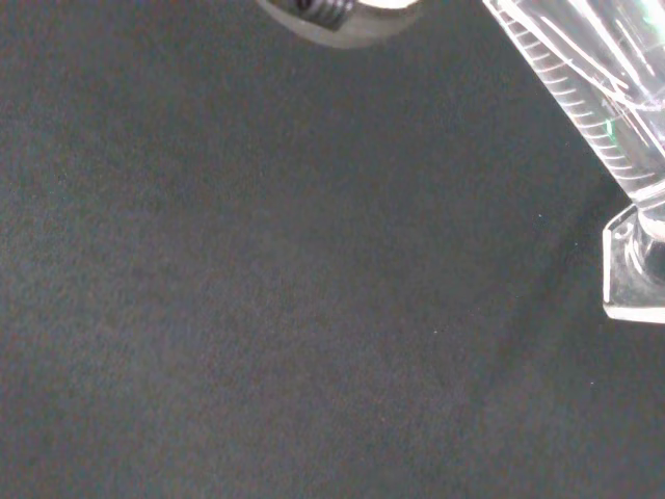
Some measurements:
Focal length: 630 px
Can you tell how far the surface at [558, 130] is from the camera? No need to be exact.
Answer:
Its depth is about 26 cm.
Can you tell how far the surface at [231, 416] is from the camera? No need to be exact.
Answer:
Its depth is about 27 cm.
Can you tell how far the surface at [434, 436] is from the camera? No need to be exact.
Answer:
Its depth is about 28 cm.
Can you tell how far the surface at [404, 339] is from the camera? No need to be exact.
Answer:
Its depth is about 27 cm.
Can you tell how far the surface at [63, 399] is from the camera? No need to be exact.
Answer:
Its depth is about 27 cm.
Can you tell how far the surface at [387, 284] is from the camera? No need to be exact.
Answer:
Its depth is about 27 cm.
